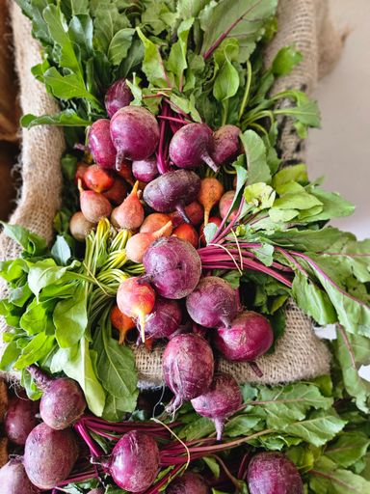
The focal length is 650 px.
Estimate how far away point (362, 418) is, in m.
0.817
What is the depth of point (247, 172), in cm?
74.5
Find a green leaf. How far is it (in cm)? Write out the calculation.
Position in the image: (55, 120)
Endpoints: (20, 121), (90, 121)
Apparent span = 90 - 20 = 70 px
Real span ~ 8.5 cm
Distance = focal length * real span / apparent span = 650 * 8.5 / 70 = 78.9 cm
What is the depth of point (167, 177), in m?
0.744
